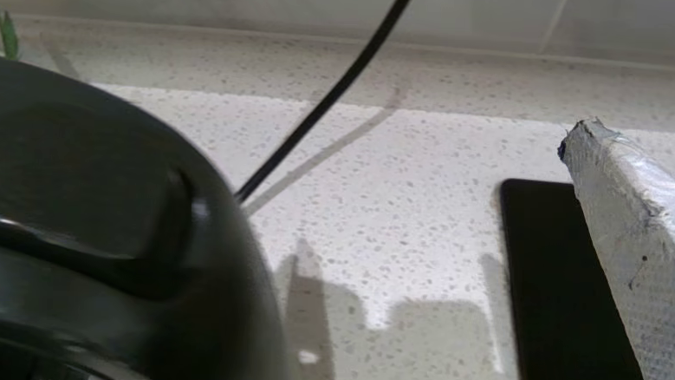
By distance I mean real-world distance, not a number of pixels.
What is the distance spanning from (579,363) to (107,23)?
33.0cm

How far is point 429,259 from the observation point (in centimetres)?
32.4

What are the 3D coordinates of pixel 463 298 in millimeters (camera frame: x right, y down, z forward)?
(68, 59, 312)

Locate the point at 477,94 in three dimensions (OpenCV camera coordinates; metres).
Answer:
(0.091, -0.063, 0.372)

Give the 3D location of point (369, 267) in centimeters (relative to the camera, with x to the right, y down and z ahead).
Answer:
(1.8, 4.3, 31.8)

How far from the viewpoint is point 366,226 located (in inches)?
13.12

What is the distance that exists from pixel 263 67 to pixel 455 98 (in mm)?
128

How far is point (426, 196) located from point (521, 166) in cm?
6.8

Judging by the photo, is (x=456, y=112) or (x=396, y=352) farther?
(x=456, y=112)

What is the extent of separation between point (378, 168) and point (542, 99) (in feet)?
0.39

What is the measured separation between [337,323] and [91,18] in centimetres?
23.5

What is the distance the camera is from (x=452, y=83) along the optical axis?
36.9 centimetres

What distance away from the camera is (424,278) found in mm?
317

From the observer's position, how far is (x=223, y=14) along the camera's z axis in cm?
33.2

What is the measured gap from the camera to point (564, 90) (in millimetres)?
372

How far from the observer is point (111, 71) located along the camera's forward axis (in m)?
0.36

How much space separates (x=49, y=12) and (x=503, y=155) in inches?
11.80

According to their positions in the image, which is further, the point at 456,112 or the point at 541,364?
the point at 456,112

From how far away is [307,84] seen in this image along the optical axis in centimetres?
36.9

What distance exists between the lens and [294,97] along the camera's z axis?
37.5cm
